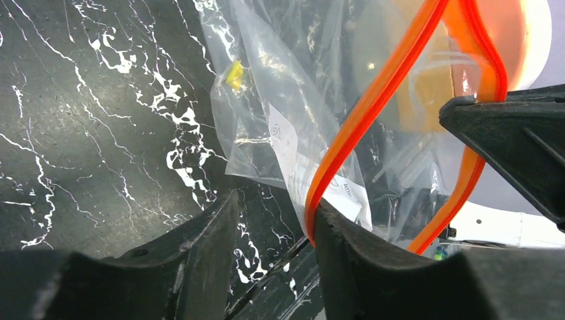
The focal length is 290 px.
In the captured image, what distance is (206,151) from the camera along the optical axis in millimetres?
351

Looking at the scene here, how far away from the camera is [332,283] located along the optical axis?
9.4 cm

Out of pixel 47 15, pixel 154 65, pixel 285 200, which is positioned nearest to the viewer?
pixel 47 15

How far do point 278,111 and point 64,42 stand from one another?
25.3 cm

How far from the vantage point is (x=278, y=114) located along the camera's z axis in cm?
41.5

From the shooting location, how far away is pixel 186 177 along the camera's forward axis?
33.6 centimetres

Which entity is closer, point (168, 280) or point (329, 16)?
point (168, 280)

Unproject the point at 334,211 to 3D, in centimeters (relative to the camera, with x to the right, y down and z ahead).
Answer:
(2.2, 1.9, 11.4)

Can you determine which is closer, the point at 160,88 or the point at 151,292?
the point at 151,292

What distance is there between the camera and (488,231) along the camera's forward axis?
1.358 ft

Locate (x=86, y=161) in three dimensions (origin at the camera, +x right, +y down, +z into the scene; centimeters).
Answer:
(-18.4, -0.2, 27.4)

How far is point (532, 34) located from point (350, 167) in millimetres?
298

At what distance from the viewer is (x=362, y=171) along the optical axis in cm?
55.3

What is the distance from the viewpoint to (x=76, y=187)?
0.269 metres

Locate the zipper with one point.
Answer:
[376, 103]

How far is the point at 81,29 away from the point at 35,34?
3.6 cm

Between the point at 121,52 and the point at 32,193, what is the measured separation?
0.512 feet

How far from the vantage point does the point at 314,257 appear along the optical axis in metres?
0.473
